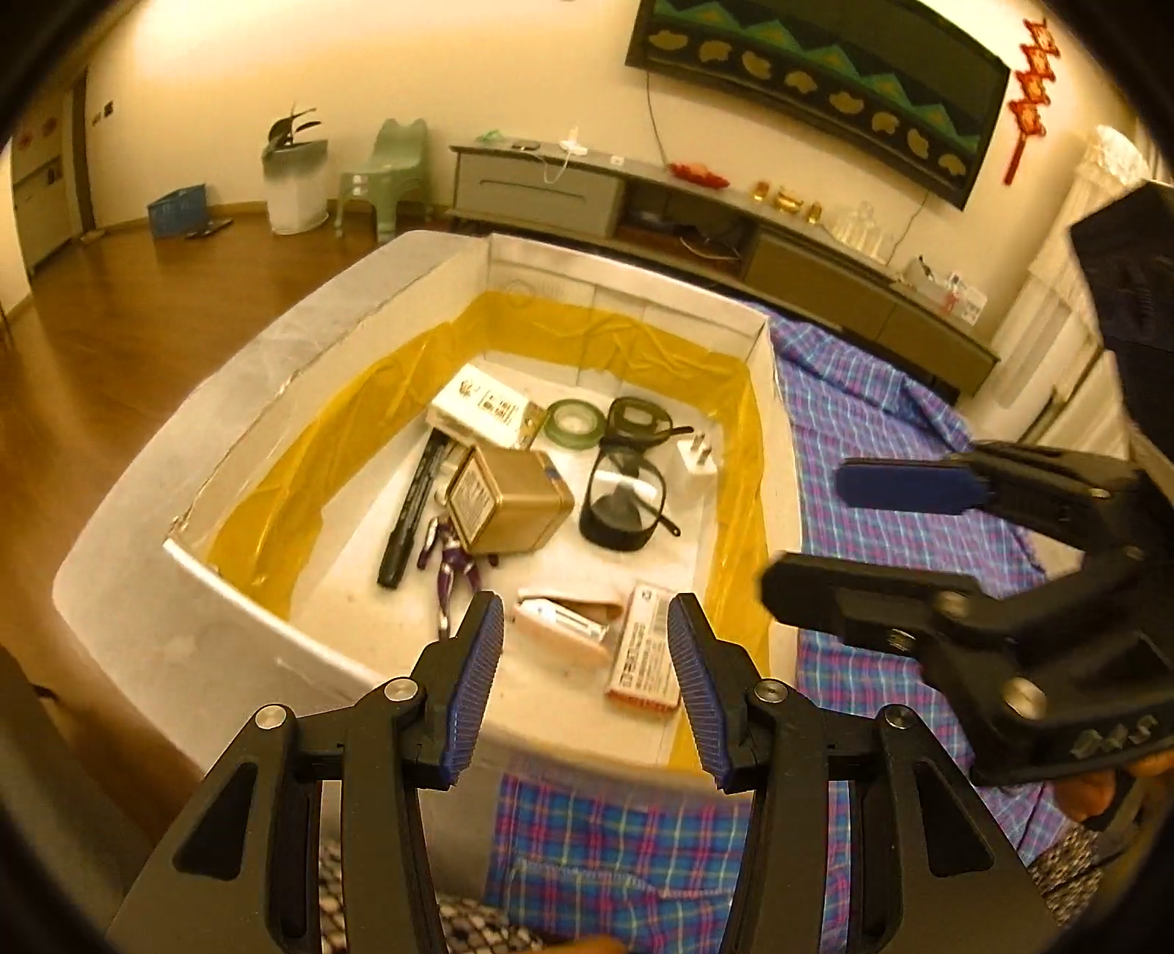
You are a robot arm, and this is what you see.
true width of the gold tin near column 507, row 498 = 0.07m
